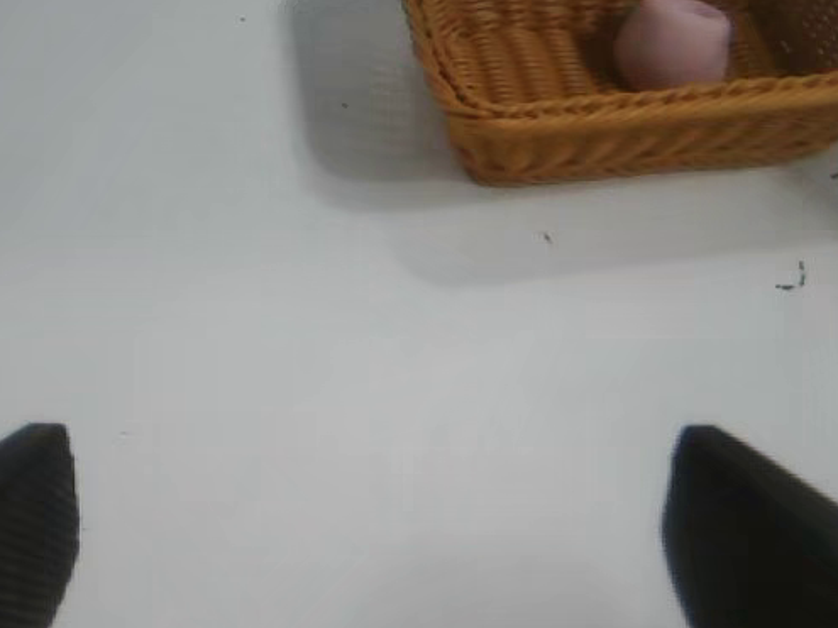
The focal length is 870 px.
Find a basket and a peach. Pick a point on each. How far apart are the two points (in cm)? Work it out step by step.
Basket: pixel (503, 75), depth ≈ 48.3 cm
Peach: pixel (672, 41), depth ≈ 44.3 cm
Gap in the image plane ≈ 8.0 cm
Depth gap = 48.3 − 44.3 = 4.0 cm
Straight-line distance = √(gap in the image plane² + depth gap²) = √(8.0² + 4.0²) = 8.9 cm
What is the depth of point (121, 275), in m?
0.40
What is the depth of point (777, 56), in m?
0.50
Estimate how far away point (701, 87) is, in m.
0.38
